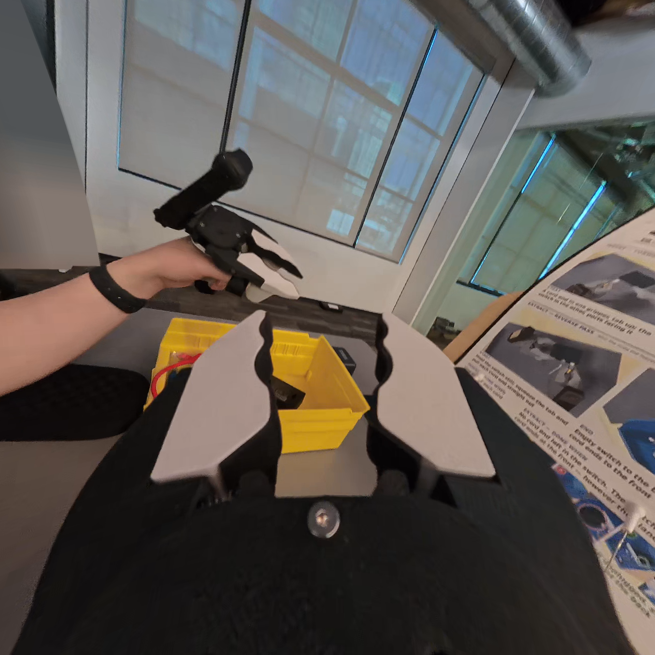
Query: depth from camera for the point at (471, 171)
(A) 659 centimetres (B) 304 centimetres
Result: (B)
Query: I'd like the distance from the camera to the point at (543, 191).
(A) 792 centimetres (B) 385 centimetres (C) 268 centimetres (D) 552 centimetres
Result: (B)
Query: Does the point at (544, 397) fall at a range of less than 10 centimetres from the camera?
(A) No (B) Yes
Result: (A)
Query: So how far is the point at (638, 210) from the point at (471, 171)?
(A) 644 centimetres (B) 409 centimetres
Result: (B)
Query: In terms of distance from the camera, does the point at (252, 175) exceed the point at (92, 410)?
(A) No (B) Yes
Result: (B)
